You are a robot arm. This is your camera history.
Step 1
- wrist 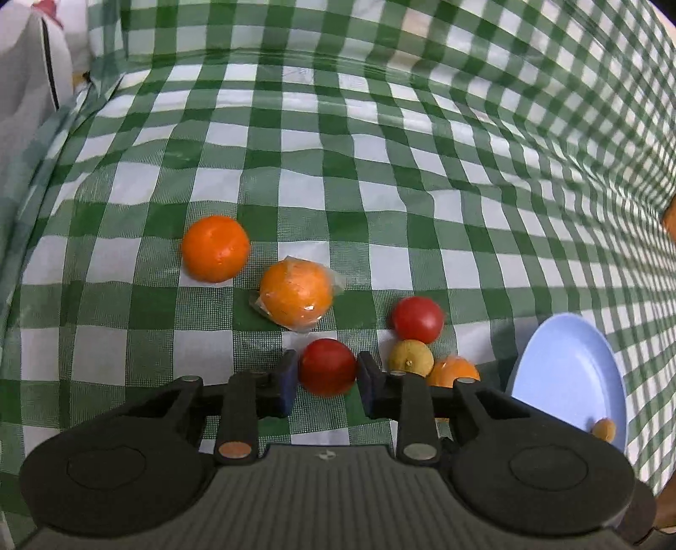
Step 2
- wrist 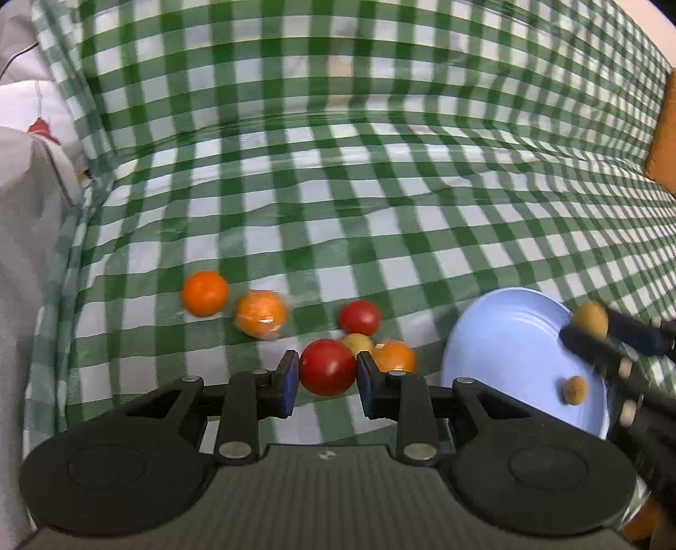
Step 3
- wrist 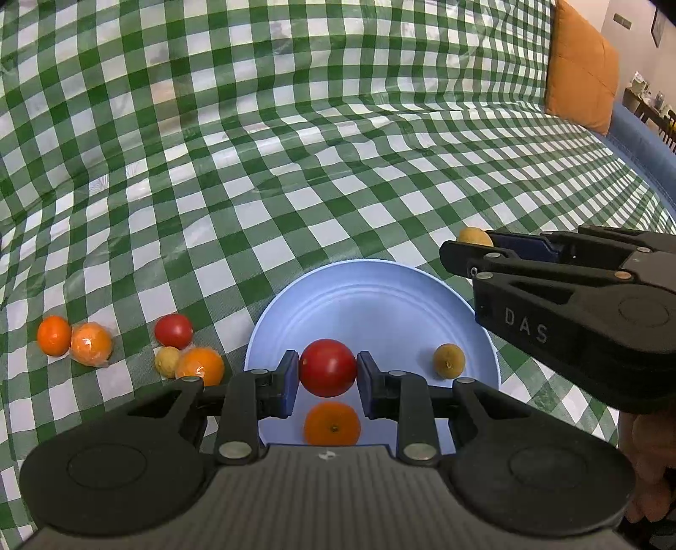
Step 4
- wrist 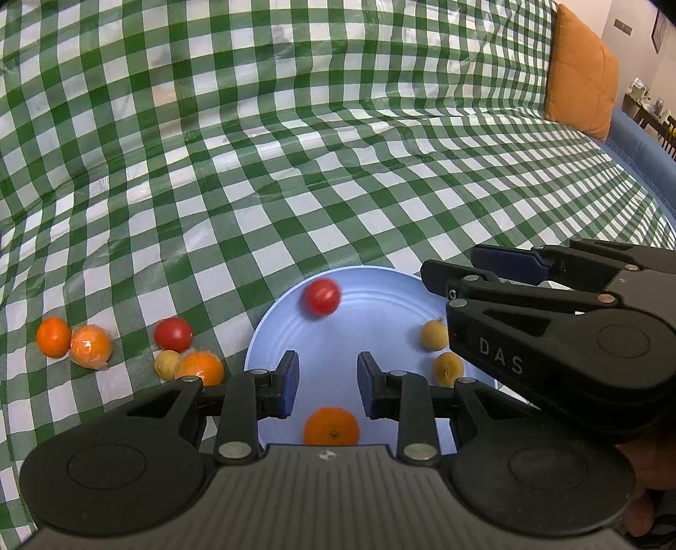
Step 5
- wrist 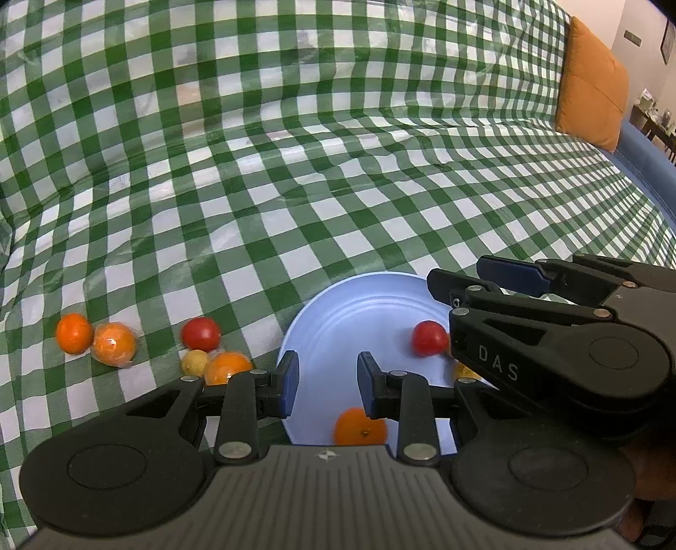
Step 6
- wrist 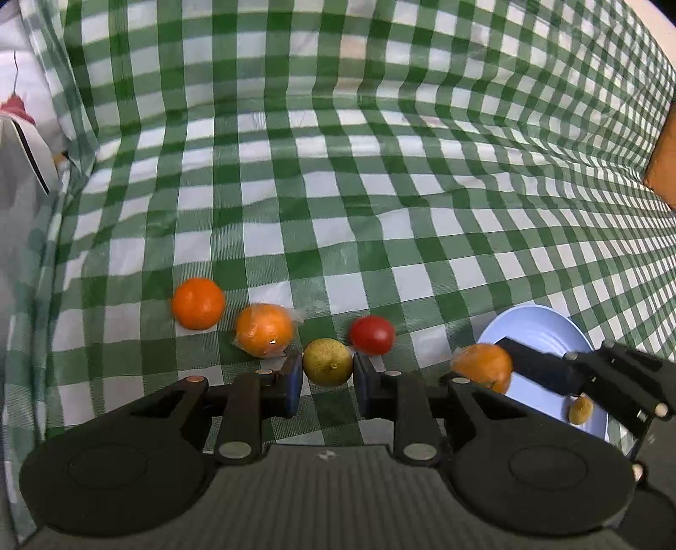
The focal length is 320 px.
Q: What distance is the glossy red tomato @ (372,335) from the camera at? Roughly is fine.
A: 23 centimeters.
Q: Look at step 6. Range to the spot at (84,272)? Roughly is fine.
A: 21 centimeters.
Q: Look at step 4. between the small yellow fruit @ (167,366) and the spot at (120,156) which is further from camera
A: The spot at (120,156).
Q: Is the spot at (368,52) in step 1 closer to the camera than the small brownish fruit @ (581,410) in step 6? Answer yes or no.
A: No.
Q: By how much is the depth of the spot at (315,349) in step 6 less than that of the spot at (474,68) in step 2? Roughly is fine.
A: 23 centimeters.
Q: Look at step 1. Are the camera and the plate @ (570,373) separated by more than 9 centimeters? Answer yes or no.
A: Yes.
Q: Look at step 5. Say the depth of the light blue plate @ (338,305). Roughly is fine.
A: 27 centimeters.
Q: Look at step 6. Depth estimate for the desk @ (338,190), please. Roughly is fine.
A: 30 centimeters.
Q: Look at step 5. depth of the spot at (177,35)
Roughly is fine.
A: 28 centimeters.
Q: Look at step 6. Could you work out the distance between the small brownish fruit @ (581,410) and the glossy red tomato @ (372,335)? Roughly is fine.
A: 23 centimeters.
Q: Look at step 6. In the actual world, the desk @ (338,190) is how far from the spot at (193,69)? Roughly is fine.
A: 23 centimeters.
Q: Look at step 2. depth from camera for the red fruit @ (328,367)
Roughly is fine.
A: 14 centimeters.
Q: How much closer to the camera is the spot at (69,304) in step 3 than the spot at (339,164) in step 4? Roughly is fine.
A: 16 centimeters.
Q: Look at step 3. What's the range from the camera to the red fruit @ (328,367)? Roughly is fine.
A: 14 centimeters.
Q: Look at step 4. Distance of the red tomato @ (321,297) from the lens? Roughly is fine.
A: 25 centimeters.
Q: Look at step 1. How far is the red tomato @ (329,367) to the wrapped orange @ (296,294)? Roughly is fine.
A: 4 centimeters.
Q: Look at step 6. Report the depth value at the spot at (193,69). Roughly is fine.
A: 27 centimeters.
